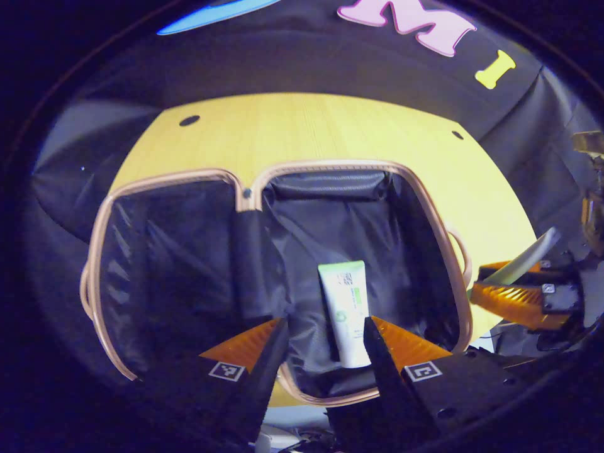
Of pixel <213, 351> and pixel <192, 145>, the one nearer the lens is pixel <213, 351>.
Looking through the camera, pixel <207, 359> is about 0.065 metres away.
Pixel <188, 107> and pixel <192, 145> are 0.210 metres apart.
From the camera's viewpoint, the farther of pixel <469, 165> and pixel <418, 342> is pixel <469, 165>.
